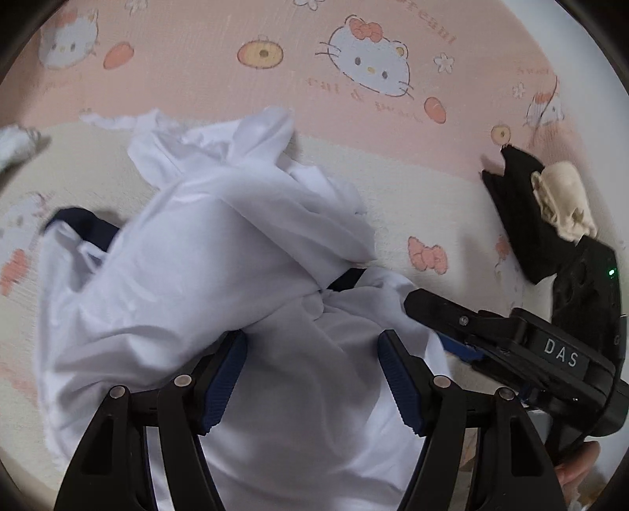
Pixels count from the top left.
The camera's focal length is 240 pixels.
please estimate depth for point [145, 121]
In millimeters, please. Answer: Estimated at 140 millimeters.
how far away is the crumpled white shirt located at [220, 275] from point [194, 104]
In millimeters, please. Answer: They're about 229 millimeters apart.
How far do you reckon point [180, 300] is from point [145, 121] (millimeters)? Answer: Roughly 164 millimeters in a straight line.
